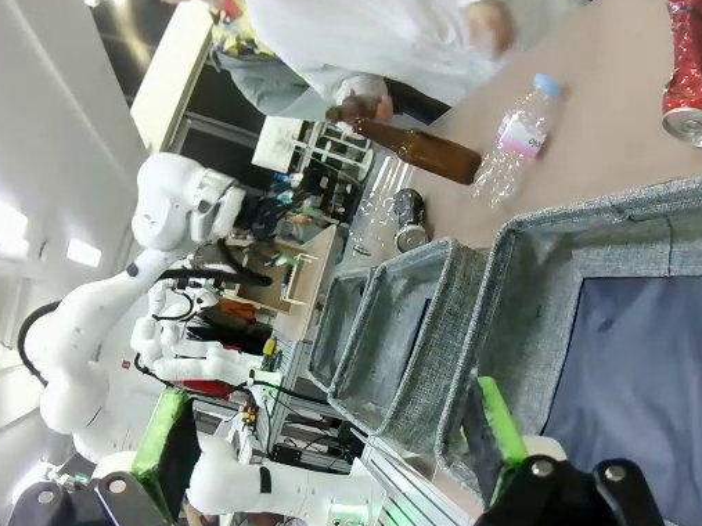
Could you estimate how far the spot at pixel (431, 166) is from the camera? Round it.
approximately 28 in
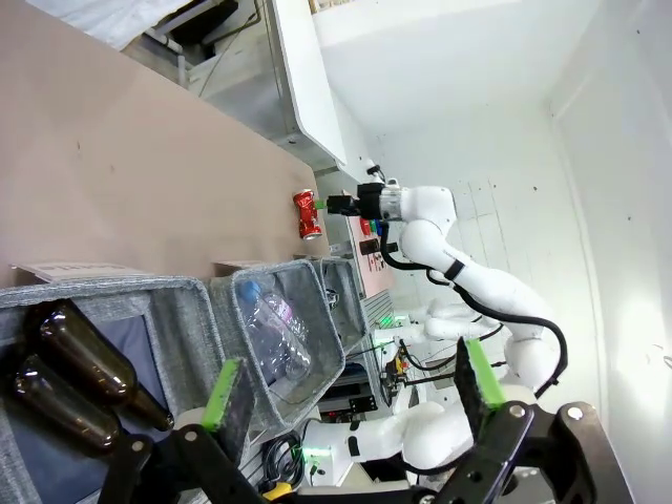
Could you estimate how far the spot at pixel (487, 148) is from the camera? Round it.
approximately 137 in
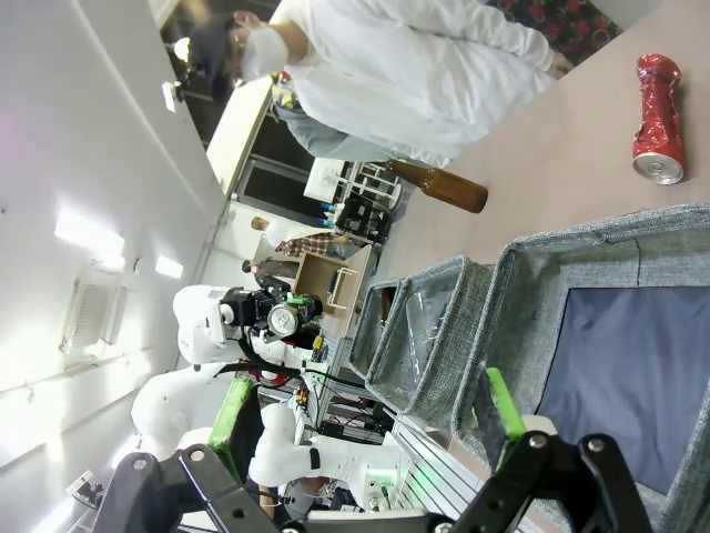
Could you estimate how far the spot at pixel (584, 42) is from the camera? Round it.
approximately 39 in
